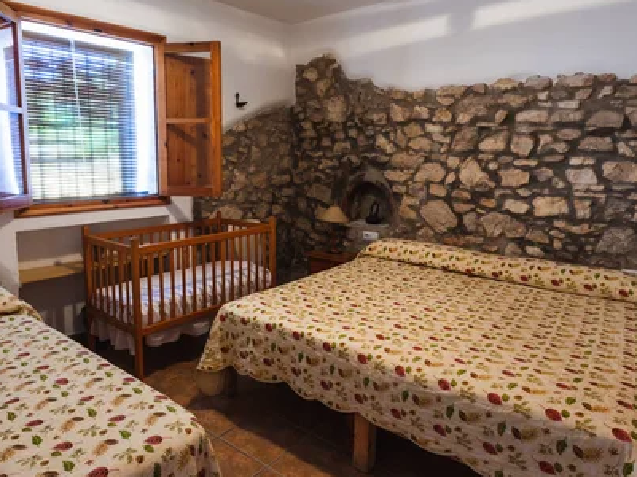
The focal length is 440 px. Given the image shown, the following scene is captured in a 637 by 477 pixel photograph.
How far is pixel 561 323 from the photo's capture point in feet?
7.42

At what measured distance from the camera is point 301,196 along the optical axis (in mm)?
4365

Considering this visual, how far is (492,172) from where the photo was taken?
11.0ft

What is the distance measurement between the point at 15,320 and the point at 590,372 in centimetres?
244

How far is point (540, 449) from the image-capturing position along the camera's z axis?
1.50m

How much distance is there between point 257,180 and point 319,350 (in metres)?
2.35

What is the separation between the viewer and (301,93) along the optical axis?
422 centimetres

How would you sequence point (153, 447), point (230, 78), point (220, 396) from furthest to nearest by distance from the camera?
point (230, 78) → point (220, 396) → point (153, 447)

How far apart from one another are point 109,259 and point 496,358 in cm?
213

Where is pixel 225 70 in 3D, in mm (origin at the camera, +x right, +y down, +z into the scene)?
(-800, -1427, 3645)

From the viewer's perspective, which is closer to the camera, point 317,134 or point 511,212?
point 511,212

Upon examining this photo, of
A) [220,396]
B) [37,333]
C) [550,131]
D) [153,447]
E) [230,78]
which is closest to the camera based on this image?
[153,447]

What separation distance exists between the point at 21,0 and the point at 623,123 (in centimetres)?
366

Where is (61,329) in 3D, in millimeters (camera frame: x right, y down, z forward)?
(-1799, 638, 2927)

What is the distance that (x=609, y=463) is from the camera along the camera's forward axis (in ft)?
4.61

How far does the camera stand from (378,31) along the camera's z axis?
3.75 m

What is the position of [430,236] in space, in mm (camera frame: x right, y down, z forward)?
(869, -26, 3673)

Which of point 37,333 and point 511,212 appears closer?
point 37,333

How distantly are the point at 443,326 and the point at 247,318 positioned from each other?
92 centimetres

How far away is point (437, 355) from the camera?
6.02 feet

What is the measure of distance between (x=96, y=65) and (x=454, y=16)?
264 centimetres

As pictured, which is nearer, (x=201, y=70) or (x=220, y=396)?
(x=220, y=396)

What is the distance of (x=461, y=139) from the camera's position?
136 inches
